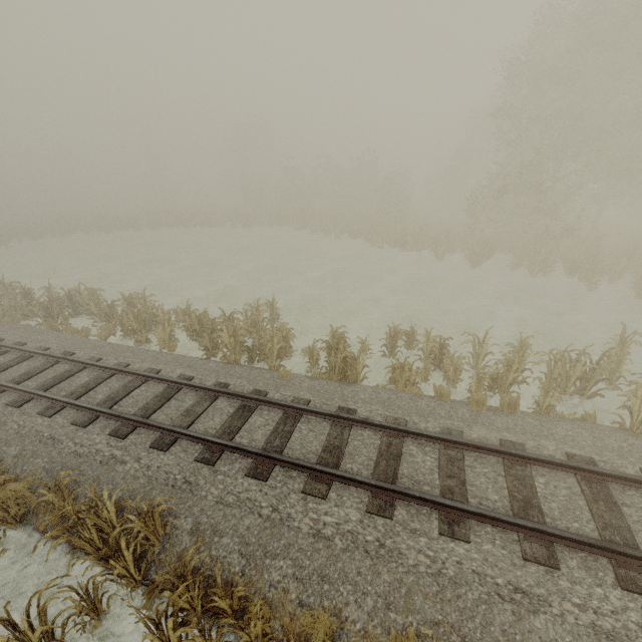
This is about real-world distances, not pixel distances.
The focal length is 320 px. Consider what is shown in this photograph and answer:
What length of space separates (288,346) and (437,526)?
7205 mm

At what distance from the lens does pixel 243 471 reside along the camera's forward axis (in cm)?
652

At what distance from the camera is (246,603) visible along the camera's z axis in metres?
4.88

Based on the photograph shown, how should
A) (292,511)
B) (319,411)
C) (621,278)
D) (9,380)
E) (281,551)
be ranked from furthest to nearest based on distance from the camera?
1. (621,278)
2. (9,380)
3. (319,411)
4. (292,511)
5. (281,551)

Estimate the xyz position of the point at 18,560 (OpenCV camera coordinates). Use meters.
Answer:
(-5.76, 4.55, 6.11)

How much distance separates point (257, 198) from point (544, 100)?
34.0 m

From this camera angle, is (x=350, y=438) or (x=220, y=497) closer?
(x=220, y=497)

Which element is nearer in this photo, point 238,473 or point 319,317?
point 238,473

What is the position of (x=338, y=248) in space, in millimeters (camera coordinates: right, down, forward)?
(1542, -6386, 28188)

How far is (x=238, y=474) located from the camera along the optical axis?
645cm

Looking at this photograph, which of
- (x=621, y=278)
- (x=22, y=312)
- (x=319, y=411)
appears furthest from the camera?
(x=621, y=278)

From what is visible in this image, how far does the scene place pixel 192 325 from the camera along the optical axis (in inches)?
502

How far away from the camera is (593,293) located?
16484 millimetres

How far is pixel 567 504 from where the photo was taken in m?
5.70

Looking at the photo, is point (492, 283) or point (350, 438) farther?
point (492, 283)

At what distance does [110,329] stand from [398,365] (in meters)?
11.5

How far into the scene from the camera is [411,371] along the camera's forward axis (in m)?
9.21

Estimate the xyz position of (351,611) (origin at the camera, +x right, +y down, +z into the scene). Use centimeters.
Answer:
(44, 417, 461)

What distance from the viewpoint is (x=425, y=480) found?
620 centimetres

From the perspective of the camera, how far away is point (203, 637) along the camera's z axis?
13.9ft

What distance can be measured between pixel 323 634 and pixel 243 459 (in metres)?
3.21
